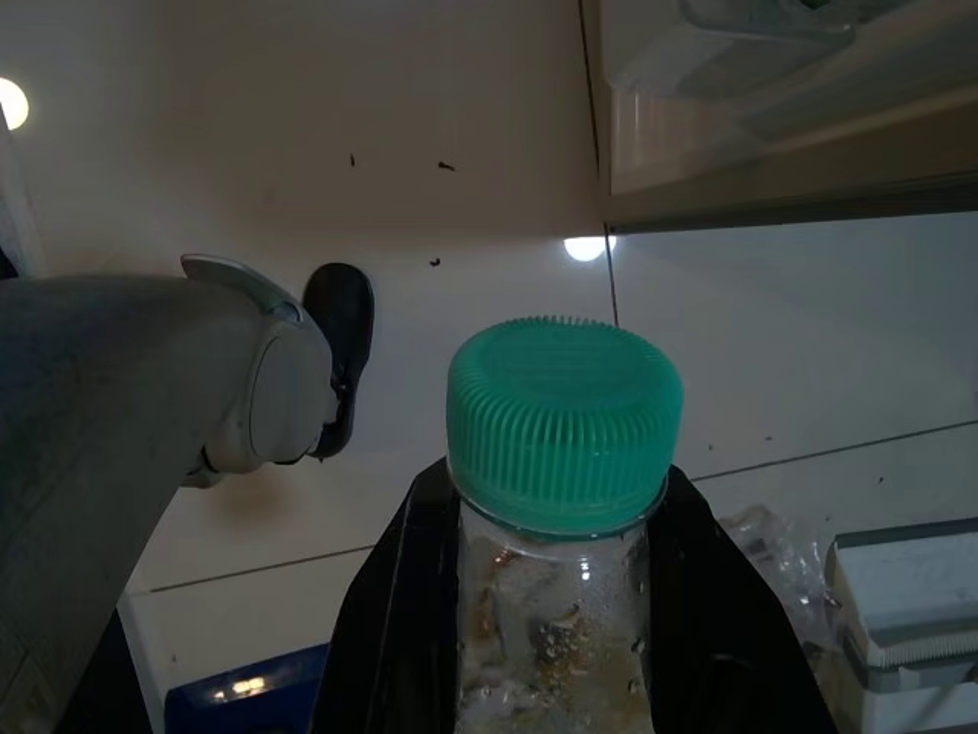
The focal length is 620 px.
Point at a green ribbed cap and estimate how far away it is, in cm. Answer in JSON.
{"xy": [566, 409], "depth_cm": 6.7}
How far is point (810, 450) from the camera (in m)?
0.773
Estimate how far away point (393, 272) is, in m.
0.661
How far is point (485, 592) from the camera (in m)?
0.079
